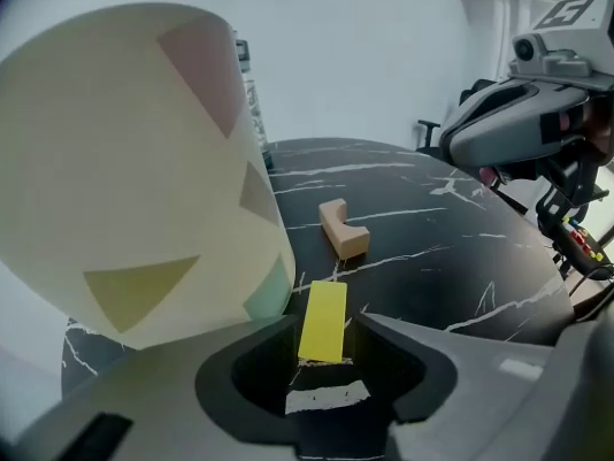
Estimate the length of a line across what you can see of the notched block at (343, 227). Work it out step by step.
Physical span ≈ 6.5 cm
Opposite edges: (329, 202), (359, 255)
Span in pixels = √((359 − 329)² + (255 − 202)²) = 61 px
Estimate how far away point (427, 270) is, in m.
0.155
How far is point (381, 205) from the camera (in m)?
0.233
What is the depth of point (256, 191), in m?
0.090
